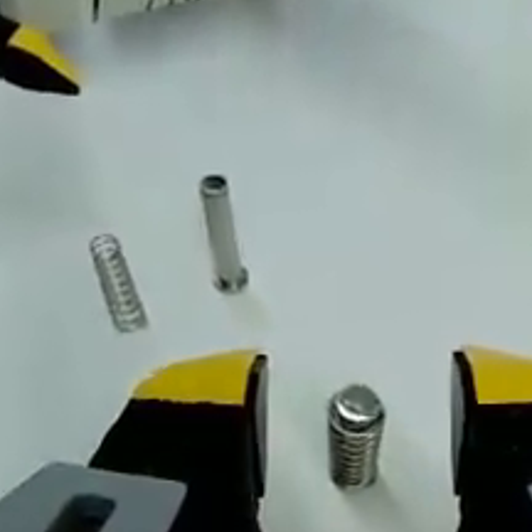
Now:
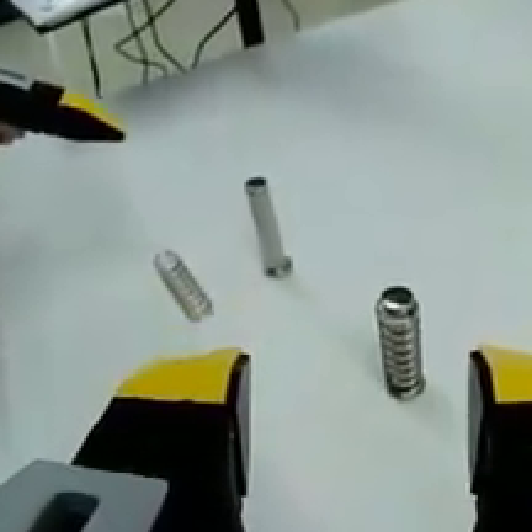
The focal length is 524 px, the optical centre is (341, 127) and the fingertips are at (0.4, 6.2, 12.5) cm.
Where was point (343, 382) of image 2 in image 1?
[282, 456]
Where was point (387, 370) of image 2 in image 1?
[336, 468]
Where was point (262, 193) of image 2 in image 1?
[220, 195]
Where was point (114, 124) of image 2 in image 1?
[68, 74]
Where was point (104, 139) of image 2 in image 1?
[56, 90]
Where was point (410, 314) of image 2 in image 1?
[371, 425]
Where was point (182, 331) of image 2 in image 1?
[106, 341]
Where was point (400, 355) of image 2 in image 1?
[352, 462]
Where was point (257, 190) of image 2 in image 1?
[214, 192]
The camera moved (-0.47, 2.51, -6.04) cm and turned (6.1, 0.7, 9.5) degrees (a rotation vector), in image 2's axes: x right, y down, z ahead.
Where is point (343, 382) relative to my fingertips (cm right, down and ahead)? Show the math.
Same point in image 1: (282, 456)
Lens distortion: too large to triangulate
Depth by eye: about 20.8 cm
Right of the camera: about 0.1 cm
Down from the camera: about 11.1 cm
From the fingertips = (right, down, depth) - fingertips = (0.1, 11.1, 20.8) - (0.4, 6.2, 12.5) = (-0.3, 4.9, 8.3) cm
Between the fingers? no
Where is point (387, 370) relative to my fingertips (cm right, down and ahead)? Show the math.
Same point in image 1: (336, 468)
Lens distortion: too large to triangulate
Depth by eye: about 19.9 cm
Right of the camera: about 1.9 cm
Down from the camera: about 10.0 cm
From the fingertips = (right, down, depth) - fingertips = (1.9, 10.0, 19.9) - (0.4, 6.2, 12.5) = (1.5, 3.8, 7.4) cm
Between the fingers? no
